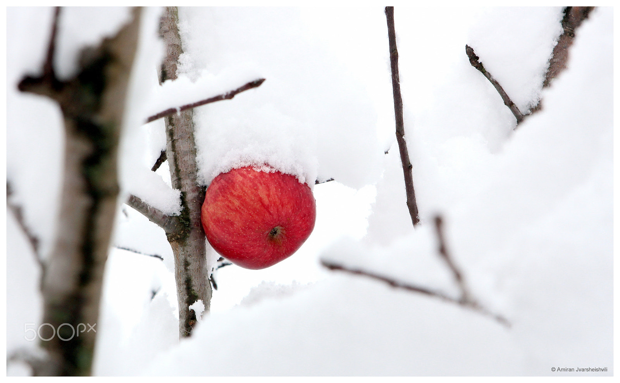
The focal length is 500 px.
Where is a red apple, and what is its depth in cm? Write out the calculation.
Position in the image: (257, 216)
Edges: (201, 217), (316, 215)
Size in the image = √((316 − 201)² + (217 − 215)²) = 115 px
True size ≈ 7.2 cm
Distance from the camera = focal length × true size / size in the image = 500 × 7.2 / 115 = 31.3 cm
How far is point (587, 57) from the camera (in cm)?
19.5
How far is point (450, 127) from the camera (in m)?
0.337
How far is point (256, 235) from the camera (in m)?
0.321
